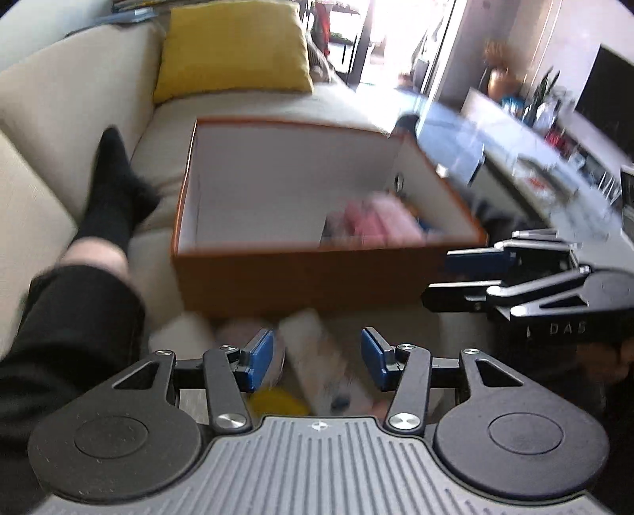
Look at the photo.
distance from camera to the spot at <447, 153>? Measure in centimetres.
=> 171 centimetres, roughly.
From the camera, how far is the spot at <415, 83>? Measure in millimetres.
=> About 2515 millimetres.
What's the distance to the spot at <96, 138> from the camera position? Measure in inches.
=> That's 13 inches.
